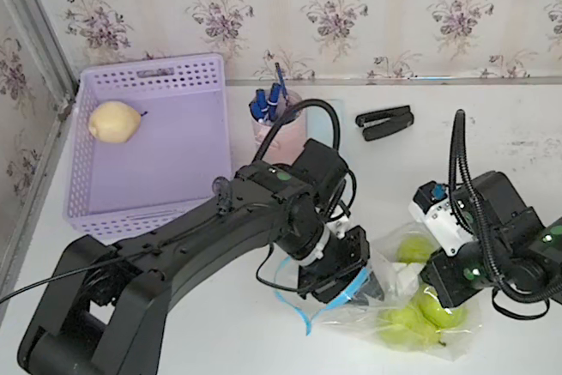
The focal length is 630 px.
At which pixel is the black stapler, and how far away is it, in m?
(385, 121), 1.137 m
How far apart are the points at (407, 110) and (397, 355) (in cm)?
45.8
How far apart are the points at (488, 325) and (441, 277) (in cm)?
21.5
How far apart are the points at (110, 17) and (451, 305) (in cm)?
81.2
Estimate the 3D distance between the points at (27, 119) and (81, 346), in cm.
77.5
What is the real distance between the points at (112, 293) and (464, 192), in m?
0.372
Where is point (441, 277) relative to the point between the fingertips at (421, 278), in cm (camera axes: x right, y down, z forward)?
1.2, -2.4, -10.5
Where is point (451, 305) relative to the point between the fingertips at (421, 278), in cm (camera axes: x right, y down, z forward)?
2.3, 0.9, -11.0
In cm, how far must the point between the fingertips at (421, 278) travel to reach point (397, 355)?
11.4
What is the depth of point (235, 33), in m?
1.183
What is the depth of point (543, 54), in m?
1.236
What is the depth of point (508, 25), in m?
1.184
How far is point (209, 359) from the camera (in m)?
1.063
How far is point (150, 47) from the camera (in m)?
1.206
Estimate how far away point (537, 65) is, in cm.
125.7
